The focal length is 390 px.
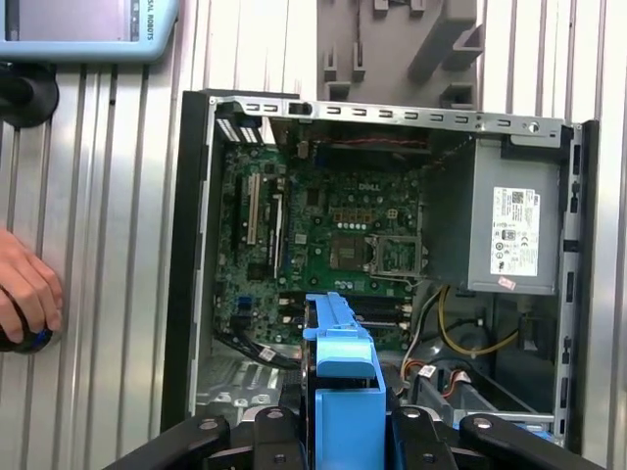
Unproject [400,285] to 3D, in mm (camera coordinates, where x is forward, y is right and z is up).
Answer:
(482, 110, -57)

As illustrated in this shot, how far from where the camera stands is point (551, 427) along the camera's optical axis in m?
0.336

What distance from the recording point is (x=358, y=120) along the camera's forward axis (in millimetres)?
327

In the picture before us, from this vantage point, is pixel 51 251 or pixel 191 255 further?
pixel 51 251

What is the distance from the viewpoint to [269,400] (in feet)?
1.120

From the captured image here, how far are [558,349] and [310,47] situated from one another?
0.444 metres

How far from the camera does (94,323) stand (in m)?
0.495

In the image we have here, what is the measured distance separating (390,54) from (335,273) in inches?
11.47

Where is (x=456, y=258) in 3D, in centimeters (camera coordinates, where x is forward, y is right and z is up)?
(37.4, 14.0, -1.9)

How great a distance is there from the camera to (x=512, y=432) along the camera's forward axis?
106 millimetres

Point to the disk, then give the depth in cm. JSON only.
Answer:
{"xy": [343, 363], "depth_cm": 11.9}

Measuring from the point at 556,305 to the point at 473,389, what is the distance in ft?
0.425

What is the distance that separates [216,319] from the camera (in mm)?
473

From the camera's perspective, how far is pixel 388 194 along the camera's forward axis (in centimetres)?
48.4

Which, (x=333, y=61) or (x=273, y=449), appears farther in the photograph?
(x=333, y=61)

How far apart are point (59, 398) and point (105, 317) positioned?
0.118 m

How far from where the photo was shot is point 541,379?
0.359 m
